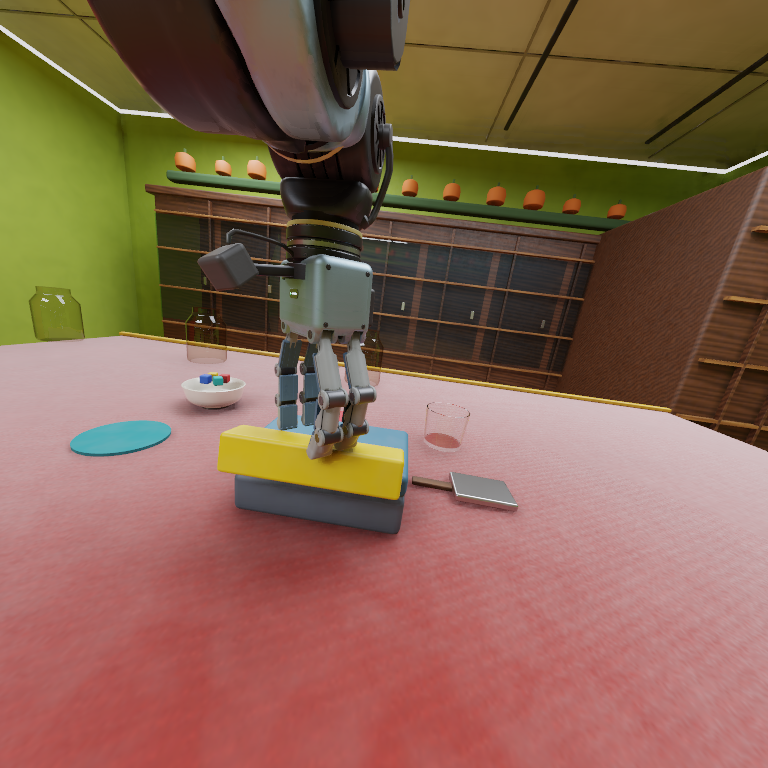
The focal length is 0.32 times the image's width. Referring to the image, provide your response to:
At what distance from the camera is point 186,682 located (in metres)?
0.188

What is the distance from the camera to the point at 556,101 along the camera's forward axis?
10.292 feet

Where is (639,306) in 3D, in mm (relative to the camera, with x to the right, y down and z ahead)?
(2442, -741, 2738)

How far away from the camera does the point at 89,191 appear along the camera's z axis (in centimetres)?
411.4

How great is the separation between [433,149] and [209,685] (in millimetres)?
5413

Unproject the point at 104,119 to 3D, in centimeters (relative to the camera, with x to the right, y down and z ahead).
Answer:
(-407.1, -385.3, 417.2)

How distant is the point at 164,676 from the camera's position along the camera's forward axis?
0.190 metres

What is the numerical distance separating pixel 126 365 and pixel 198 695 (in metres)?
0.944

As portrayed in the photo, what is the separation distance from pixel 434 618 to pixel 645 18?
13.561 feet

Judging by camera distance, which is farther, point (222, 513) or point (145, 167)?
point (145, 167)

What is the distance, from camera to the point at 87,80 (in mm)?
3797

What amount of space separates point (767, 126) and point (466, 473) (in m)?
5.624

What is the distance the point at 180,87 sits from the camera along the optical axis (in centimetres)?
12.8

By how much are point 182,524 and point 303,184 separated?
0.356 meters

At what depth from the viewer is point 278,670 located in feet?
0.657

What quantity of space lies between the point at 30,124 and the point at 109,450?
5.812 m

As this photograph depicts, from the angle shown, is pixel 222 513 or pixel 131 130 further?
pixel 131 130

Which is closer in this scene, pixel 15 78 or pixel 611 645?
pixel 611 645

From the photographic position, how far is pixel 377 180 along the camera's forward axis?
0.796ft

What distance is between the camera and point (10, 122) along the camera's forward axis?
325.4 cm

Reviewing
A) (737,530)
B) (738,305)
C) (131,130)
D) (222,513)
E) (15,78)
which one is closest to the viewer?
(222,513)

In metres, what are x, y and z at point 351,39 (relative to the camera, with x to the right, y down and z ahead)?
(-0.014, -0.147, 0.123)

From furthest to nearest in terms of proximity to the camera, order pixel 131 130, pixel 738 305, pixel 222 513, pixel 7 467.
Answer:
pixel 131 130 > pixel 738 305 > pixel 7 467 > pixel 222 513
